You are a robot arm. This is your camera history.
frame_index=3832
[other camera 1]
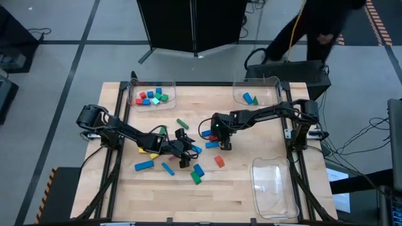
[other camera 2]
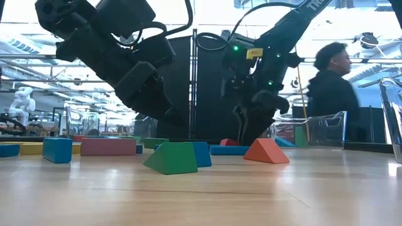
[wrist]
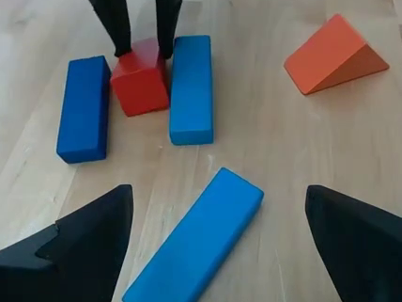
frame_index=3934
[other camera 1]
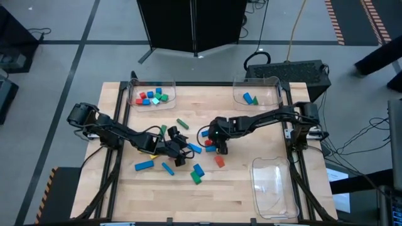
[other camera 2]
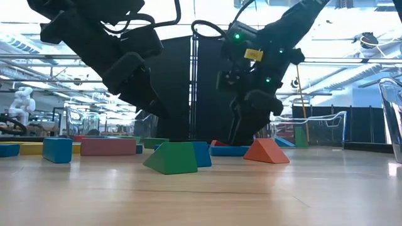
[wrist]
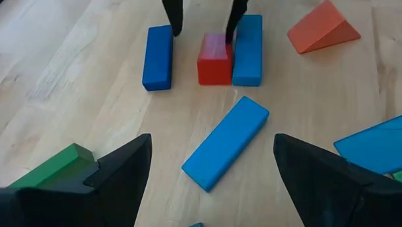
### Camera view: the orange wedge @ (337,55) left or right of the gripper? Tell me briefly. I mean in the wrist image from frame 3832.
Looks like right.

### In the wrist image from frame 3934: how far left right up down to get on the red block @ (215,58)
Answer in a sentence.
The offset is 1.0 cm to the right and 3.4 cm up.

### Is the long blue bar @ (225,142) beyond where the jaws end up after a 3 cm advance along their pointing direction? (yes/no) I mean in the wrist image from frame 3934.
yes

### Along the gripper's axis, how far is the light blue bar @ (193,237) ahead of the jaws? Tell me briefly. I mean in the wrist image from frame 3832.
1.8 cm in the pointing direction.

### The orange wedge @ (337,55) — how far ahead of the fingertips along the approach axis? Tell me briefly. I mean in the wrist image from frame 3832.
Roughly 8.6 cm ahead of the tips.

